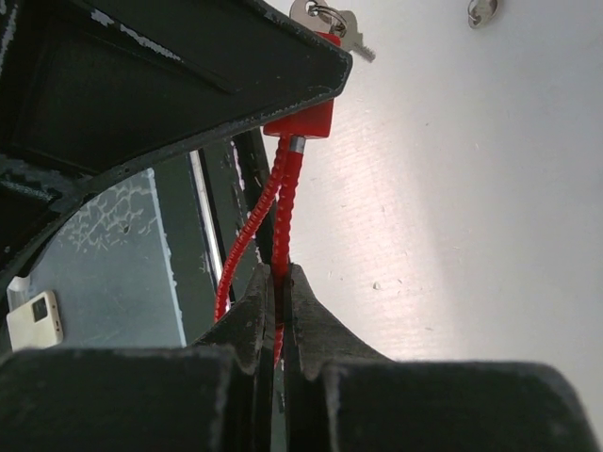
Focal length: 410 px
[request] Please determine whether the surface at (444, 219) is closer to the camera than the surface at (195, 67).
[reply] no
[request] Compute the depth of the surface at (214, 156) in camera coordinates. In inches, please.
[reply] 15.1 inches
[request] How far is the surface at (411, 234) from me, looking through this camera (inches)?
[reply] 11.1 inches
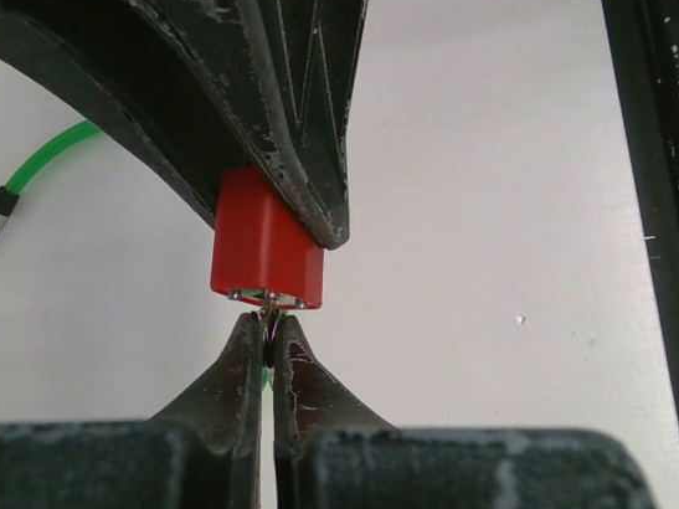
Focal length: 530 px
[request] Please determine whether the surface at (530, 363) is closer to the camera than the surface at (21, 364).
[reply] yes
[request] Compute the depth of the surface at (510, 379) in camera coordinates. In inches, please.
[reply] 12.8 inches
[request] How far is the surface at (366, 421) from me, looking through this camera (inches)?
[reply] 3.2 inches
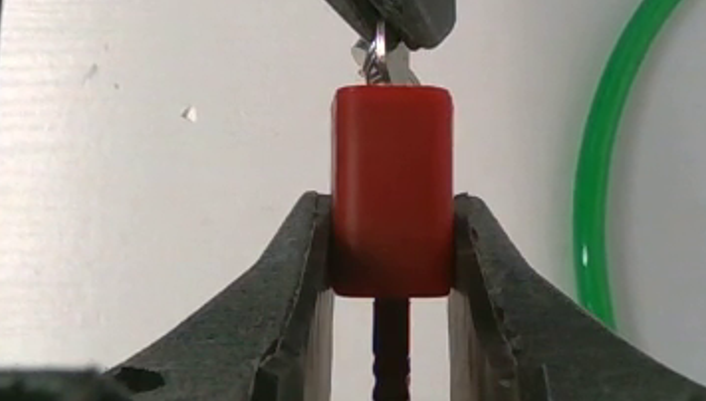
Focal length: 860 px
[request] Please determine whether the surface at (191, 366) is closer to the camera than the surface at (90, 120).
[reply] yes
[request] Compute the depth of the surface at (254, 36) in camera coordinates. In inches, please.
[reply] 12.6 inches
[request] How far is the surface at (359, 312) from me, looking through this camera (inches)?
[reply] 12.2 inches
